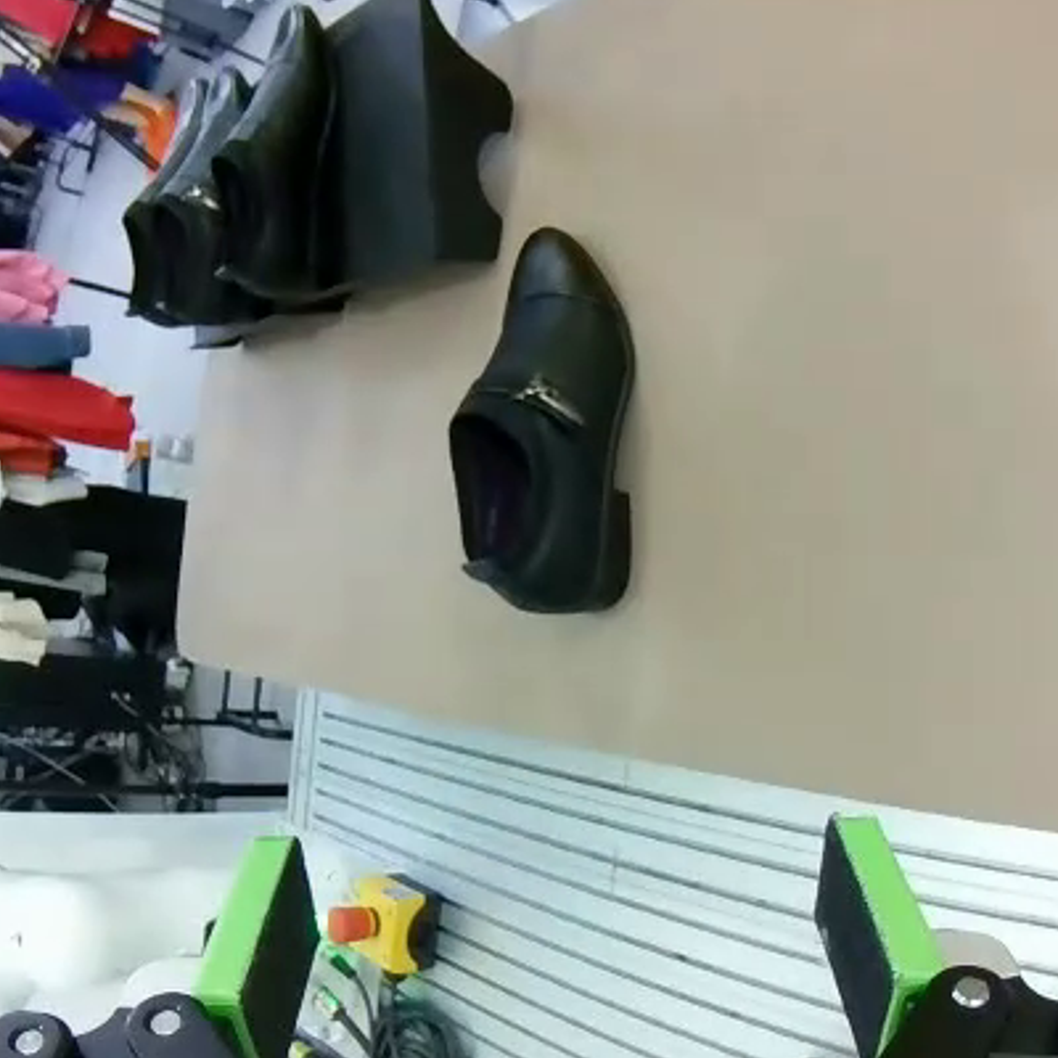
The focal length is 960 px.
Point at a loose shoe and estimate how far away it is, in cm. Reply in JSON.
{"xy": [546, 427], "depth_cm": 56.3}
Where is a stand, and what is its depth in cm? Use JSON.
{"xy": [421, 120], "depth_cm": 68.2}
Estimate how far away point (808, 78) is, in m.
0.54
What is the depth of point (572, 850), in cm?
79.8
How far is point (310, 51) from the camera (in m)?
0.73
